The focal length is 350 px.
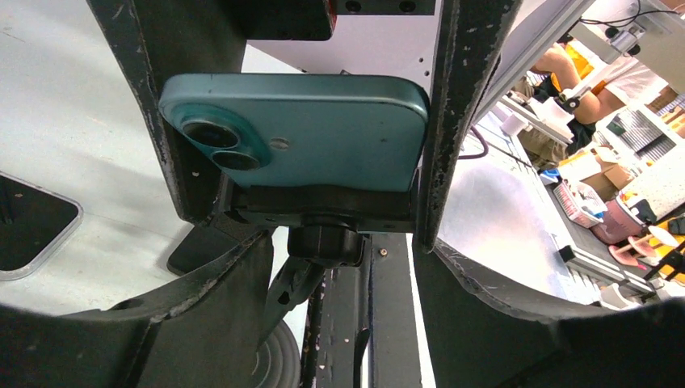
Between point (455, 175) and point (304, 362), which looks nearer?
point (304, 362)

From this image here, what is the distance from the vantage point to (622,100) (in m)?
1.233

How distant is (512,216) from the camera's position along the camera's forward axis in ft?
2.305

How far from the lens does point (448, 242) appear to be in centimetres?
53.5

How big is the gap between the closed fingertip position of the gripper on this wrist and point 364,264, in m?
0.277

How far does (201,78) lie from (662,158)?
4.466 m

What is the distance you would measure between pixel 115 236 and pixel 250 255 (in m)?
0.251

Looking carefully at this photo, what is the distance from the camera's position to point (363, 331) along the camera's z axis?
359mm

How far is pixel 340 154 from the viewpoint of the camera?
3.92 inches

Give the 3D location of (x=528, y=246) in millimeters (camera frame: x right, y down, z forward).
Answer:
(347, 98, 652)

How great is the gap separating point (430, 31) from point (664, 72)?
1.814 ft

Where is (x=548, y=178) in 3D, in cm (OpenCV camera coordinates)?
(204.9, -16.6, 346.7)

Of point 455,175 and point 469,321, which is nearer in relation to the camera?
point 469,321

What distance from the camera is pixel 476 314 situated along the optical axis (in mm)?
74

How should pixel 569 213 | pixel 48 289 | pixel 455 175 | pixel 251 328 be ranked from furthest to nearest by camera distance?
pixel 569 213
pixel 455 175
pixel 48 289
pixel 251 328

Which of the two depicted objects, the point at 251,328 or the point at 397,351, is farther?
the point at 397,351

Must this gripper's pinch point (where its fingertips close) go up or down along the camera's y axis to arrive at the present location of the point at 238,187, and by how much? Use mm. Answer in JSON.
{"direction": "up", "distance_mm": 20}

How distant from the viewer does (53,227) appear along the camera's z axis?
0.271 meters

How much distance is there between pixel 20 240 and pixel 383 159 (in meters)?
0.298

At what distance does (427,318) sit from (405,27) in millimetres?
674

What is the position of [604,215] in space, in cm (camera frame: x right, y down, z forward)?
(252.9, 20.1, 334.9)

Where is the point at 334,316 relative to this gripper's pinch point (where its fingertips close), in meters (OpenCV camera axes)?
(-0.008, 0.107, 0.206)

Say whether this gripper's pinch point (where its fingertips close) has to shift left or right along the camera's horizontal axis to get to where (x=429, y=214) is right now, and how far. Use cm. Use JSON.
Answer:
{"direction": "right", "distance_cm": 2.6}

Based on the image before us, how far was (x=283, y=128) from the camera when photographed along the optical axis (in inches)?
3.57

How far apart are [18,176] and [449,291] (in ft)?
1.201

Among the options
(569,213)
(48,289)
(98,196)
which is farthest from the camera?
(569,213)

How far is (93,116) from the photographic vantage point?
1.198 ft
